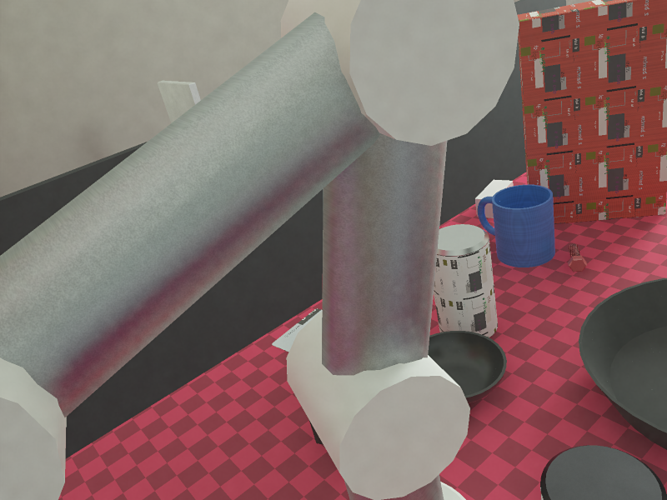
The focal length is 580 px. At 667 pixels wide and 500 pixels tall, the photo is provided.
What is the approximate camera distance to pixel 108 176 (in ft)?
0.76

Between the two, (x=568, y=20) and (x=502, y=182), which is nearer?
(x=568, y=20)

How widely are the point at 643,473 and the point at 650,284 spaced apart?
0.797 feet

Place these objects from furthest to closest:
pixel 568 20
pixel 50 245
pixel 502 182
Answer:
pixel 502 182
pixel 568 20
pixel 50 245

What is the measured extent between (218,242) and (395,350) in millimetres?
131

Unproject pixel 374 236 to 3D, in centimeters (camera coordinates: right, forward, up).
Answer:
(2.1, 28.9, 0.7)

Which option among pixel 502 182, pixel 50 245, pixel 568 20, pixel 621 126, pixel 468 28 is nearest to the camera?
pixel 50 245

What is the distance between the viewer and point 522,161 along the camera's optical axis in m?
1.59

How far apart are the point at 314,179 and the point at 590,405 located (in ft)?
1.37

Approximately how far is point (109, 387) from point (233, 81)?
0.88 meters

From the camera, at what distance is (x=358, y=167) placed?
10.97 inches

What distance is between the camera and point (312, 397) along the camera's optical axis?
0.34 meters

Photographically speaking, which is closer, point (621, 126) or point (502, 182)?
point (621, 126)

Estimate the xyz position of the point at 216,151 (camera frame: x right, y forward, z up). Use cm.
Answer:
(-4.6, 22.6, 3.8)

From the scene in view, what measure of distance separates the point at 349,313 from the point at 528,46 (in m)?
0.56

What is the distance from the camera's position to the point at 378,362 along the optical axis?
31.6 centimetres

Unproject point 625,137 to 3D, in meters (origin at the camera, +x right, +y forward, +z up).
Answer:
(0.384, 0.762, 0.148)

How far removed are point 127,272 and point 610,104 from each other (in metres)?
0.71

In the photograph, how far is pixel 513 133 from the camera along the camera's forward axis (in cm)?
153.1

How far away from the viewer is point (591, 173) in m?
0.80

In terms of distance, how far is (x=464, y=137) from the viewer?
141.5 centimetres

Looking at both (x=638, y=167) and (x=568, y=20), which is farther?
(x=638, y=167)

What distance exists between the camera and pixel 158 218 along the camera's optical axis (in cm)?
21.7
